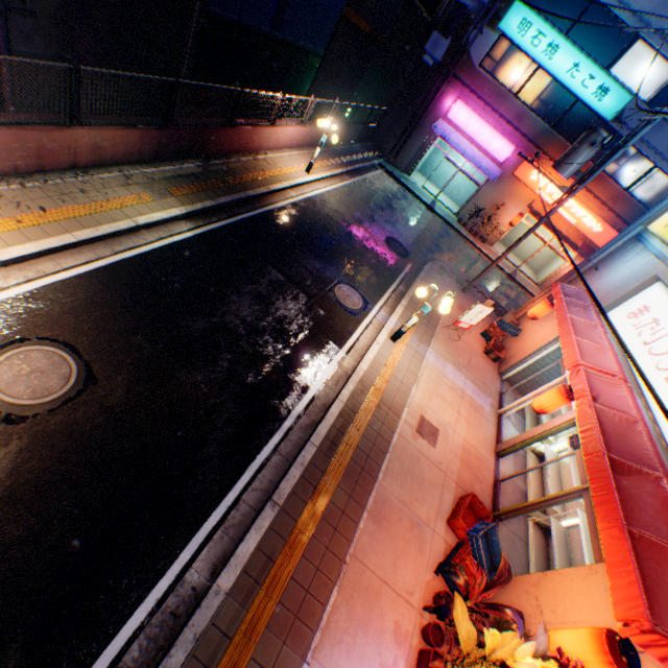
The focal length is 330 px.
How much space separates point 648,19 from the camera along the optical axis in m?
15.6

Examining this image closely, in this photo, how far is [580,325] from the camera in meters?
9.31

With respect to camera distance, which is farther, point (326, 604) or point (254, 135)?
point (254, 135)

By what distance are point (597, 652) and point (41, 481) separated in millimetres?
7362

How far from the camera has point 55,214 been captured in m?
6.92

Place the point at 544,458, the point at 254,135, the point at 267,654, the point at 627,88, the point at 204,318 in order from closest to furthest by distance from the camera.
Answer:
the point at 267,654
the point at 204,318
the point at 544,458
the point at 254,135
the point at 627,88

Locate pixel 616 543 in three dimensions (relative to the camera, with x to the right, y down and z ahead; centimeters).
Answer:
(372, 276, 440)

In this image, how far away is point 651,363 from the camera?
7.50 metres

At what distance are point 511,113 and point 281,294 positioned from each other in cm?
1921

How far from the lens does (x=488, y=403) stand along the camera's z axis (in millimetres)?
11117

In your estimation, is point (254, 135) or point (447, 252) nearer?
point (254, 135)

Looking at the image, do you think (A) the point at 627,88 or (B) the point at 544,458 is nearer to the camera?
(B) the point at 544,458

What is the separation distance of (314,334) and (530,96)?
20.5m

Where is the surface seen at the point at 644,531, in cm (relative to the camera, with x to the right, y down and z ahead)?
(415, 264, 446)

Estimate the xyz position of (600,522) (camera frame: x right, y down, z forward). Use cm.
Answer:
(378, 267, 473)

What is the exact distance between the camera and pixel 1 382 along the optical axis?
4961mm

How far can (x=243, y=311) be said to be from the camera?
27.1 feet

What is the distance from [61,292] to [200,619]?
5.90 meters

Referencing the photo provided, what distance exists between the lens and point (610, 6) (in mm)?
7344

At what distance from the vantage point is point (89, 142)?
769 centimetres

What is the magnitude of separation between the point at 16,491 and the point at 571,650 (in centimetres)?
738

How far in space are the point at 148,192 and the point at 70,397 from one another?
5.89m

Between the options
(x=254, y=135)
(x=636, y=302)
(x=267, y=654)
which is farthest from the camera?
(x=254, y=135)
